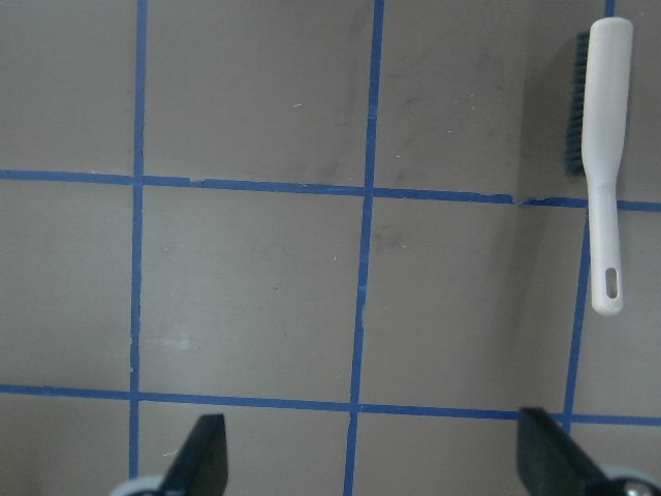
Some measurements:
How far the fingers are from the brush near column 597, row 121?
16.2 in
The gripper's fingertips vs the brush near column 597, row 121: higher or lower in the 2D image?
lower
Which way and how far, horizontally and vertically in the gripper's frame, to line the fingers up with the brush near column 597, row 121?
9.2 in to the right, 5.8 in up
